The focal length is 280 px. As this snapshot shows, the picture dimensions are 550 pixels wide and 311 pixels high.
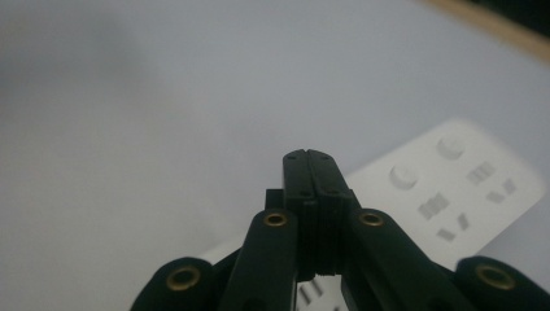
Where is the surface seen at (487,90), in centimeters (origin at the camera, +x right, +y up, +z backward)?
(18.8, 5.9, -24.6)

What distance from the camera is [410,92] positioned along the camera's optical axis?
0.237 meters

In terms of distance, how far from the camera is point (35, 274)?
5.64 inches

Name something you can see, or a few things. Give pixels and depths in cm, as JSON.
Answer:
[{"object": "strip", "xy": [455, 185], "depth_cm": 15.7}]

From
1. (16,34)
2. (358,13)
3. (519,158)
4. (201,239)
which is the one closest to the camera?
(201,239)

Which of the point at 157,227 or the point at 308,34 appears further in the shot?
the point at 308,34

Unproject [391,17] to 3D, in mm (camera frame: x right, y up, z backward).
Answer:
(127, 151, -304)

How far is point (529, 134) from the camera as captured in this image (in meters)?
0.219

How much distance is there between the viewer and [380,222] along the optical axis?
0.070 meters

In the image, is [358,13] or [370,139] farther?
[358,13]

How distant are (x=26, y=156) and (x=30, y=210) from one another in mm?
41

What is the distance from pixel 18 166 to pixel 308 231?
0.195 meters

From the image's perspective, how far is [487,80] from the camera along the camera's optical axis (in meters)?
0.253

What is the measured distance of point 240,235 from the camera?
159mm

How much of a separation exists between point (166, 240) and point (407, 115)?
19.5 cm

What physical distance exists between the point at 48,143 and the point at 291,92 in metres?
0.174

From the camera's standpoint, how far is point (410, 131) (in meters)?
0.212

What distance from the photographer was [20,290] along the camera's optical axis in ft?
0.458
